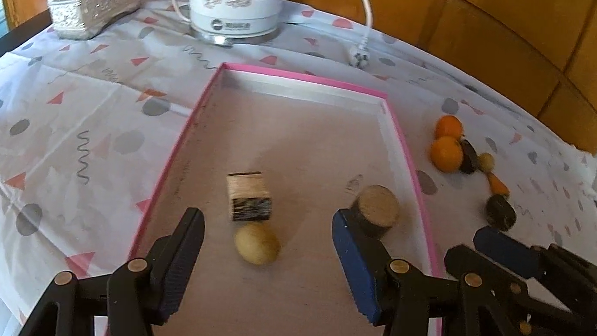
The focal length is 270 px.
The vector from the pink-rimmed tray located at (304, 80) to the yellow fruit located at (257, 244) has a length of 187 millimeters.
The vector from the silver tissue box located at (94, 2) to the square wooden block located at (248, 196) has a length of 442 millimeters.
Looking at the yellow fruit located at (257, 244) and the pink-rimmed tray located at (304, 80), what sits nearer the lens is the yellow fruit.
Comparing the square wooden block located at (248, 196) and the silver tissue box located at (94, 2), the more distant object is the silver tissue box.
